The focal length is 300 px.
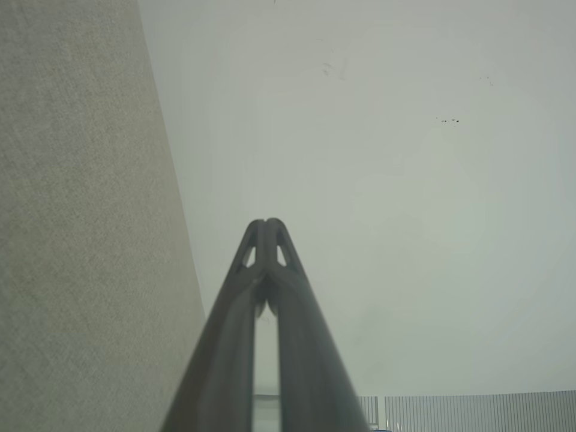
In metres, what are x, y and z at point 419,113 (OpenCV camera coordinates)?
(0.257, -0.203, 0.577)

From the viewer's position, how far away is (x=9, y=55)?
139mm

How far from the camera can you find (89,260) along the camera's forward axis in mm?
207

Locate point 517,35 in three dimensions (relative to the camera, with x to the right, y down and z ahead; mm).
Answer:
(408, -320, 503)

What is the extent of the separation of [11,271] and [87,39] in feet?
0.563

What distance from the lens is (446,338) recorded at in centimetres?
93.5

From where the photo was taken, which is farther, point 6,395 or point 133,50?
point 133,50

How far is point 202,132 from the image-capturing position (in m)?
0.577

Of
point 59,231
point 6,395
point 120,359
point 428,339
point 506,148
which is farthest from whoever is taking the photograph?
point 428,339

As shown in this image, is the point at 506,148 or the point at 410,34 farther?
the point at 506,148

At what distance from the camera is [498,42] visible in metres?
0.509

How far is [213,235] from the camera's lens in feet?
2.403

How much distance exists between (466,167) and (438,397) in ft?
2.657

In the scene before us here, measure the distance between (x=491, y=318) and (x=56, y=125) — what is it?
3.753 ft

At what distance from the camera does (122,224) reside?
0.254 metres

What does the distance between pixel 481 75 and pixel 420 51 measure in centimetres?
13.2

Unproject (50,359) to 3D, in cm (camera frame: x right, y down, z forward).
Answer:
(-15.0, 9.1, 17.4)

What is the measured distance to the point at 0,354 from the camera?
0.142 m

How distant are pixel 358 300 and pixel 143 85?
2.625 feet

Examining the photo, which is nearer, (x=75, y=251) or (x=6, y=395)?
(x=6, y=395)

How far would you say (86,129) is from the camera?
0.203 metres

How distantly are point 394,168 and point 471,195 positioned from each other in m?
0.208

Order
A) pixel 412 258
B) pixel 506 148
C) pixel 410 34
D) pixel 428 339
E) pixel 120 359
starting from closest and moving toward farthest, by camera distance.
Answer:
pixel 120 359 < pixel 410 34 < pixel 506 148 < pixel 412 258 < pixel 428 339
